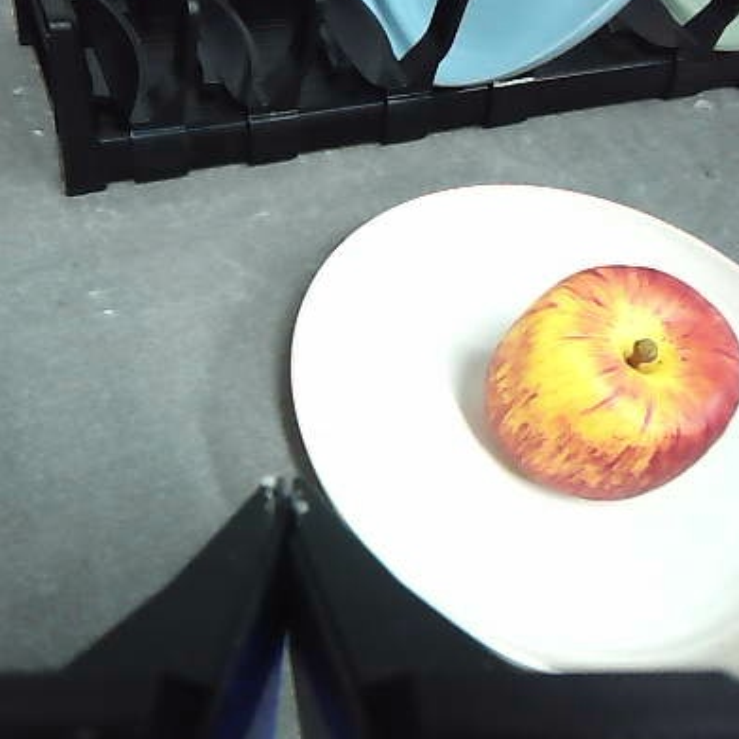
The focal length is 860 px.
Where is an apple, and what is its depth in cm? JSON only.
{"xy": [617, 378], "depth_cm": 24.9}
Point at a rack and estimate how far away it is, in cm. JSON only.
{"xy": [301, 72], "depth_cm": 36.4}
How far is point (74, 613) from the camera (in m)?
0.252
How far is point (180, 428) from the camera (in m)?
0.295
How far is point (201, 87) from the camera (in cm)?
38.8
